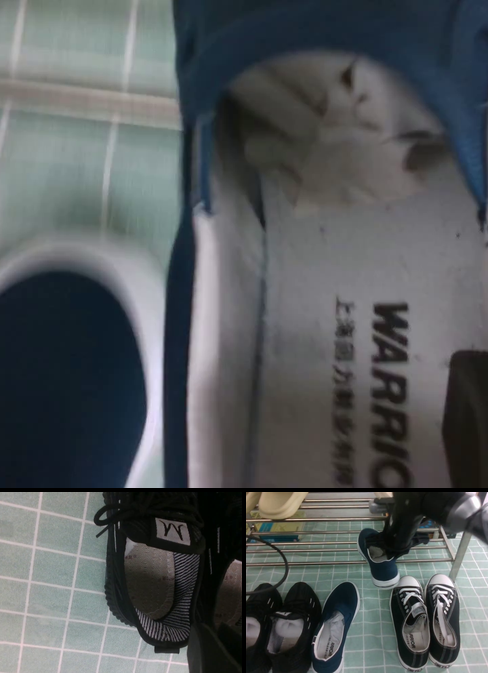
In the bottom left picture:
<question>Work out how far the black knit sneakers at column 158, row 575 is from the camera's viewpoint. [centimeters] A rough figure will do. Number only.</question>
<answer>25</answer>
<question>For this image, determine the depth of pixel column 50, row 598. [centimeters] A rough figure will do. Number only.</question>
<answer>27</answer>
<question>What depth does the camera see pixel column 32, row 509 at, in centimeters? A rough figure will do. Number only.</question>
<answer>25</answer>
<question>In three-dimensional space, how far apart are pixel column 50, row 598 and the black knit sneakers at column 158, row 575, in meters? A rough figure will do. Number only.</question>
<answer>0.13</answer>
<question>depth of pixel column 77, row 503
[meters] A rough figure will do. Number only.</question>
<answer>0.26</answer>
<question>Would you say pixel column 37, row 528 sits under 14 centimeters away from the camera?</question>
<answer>No</answer>
